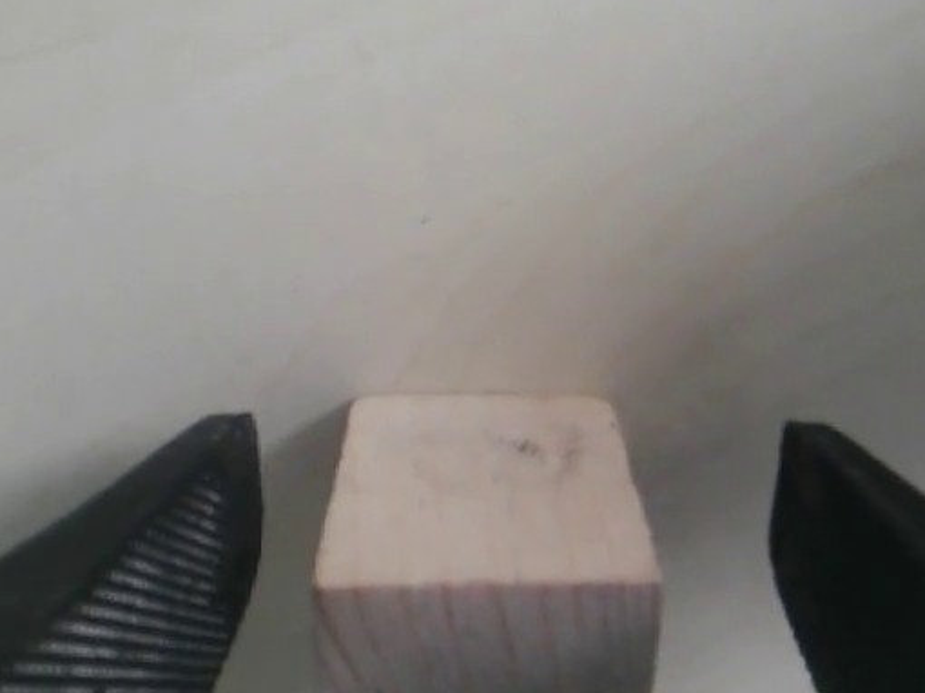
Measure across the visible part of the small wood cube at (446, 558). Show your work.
Actual size ≈ 3.8 cm
Edge pixels: (318, 558), (655, 558)
Size in pixels = 655 − 318 = 337 px
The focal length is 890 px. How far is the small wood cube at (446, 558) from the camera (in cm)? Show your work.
Distance = focal length × actual size / size in pixels = 890 × 3.8 / 337 = 10.0 cm
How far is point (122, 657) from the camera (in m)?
0.081
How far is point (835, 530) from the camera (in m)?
0.101
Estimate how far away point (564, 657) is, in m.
0.102
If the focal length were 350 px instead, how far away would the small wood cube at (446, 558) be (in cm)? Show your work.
Distance = focal length × actual size / size in pixels = 350 × 3.8 / 337 = 3.9 cm
